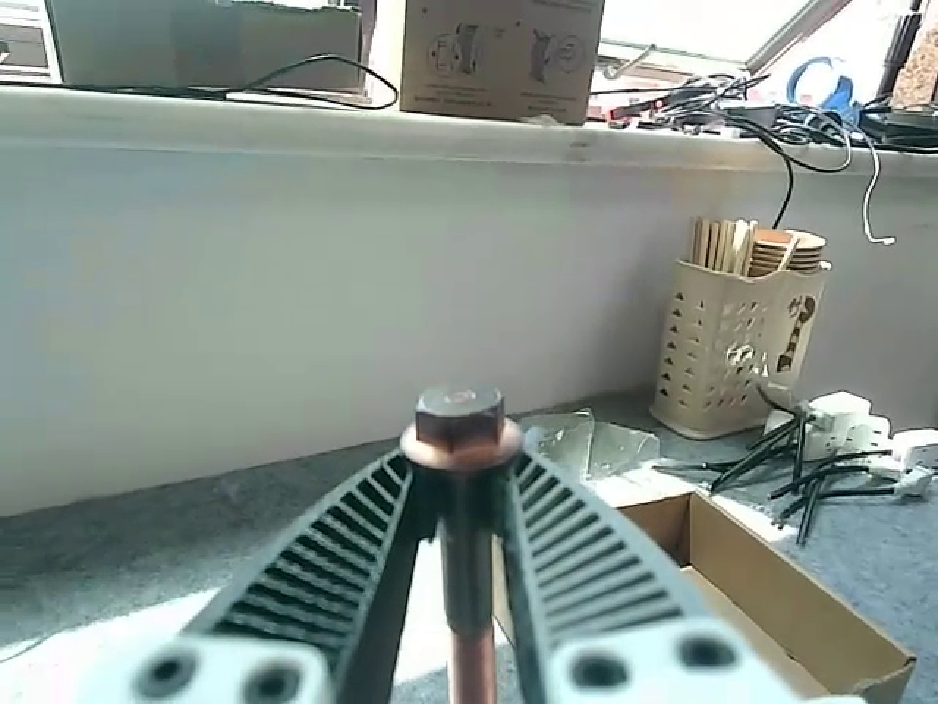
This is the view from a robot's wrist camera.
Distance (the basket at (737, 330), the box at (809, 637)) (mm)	294
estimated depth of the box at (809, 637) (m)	0.360
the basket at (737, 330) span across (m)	0.144
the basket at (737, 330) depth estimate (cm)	59.1
